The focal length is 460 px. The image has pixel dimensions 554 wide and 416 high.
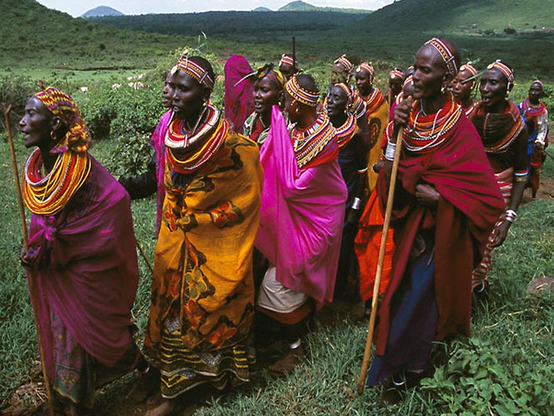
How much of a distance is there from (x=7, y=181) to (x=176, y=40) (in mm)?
53375

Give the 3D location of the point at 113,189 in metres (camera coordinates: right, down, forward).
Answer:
(-1.06, -0.12, 2.93)

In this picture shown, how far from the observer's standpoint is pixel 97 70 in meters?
29.5

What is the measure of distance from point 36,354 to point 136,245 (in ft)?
5.11

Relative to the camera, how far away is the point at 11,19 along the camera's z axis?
47.7 meters

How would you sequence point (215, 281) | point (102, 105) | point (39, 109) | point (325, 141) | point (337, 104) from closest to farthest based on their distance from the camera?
1. point (39, 109)
2. point (215, 281)
3. point (325, 141)
4. point (337, 104)
5. point (102, 105)

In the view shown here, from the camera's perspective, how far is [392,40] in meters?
67.6

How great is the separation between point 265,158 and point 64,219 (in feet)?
5.61

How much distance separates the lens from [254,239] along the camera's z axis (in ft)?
10.9

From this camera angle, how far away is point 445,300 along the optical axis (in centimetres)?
297

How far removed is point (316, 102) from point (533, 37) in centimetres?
7004

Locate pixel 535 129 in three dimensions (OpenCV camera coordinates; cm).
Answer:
(430, -131, 781)

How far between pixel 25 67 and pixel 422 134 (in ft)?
115

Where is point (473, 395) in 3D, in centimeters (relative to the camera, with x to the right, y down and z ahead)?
(124, 118, 289)

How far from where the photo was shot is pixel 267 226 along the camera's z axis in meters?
3.86

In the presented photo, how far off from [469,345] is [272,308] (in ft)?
4.98

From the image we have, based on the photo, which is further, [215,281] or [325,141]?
[325,141]

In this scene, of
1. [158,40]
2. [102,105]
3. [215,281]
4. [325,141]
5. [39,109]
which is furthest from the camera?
[158,40]

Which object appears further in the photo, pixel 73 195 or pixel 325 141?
pixel 325 141

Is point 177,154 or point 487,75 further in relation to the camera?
point 487,75

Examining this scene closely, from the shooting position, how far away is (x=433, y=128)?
9.50 ft

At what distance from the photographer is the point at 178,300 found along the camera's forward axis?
3281 millimetres

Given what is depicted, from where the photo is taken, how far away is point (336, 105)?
459 cm
